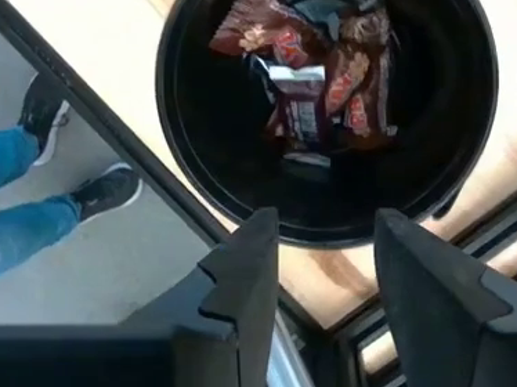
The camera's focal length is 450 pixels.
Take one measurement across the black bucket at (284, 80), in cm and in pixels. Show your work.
True size ≈ 14.5 cm
Opposite edges: (156, 80), (496, 80)
Size in pixels = 496 − 156 = 340 px
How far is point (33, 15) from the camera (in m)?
0.304
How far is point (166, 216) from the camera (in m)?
1.235
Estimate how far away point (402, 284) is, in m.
0.088
